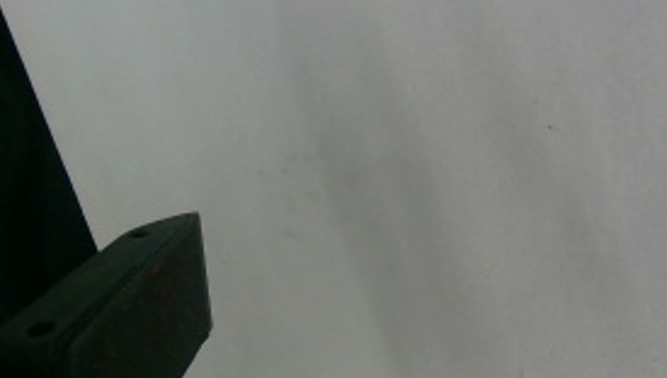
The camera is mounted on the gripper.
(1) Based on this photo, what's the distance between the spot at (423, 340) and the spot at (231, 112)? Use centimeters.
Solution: That's roughly 8.8 cm.
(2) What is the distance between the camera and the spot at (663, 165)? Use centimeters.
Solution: Roughly 13.4 cm from the viewpoint.
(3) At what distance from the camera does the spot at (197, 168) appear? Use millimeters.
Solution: The camera is 164 mm from the spot at (197, 168).
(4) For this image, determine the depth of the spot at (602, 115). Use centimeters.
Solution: About 13.6 cm.
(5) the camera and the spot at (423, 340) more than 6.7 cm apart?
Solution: yes
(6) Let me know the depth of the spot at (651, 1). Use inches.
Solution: That's 5.1 in.
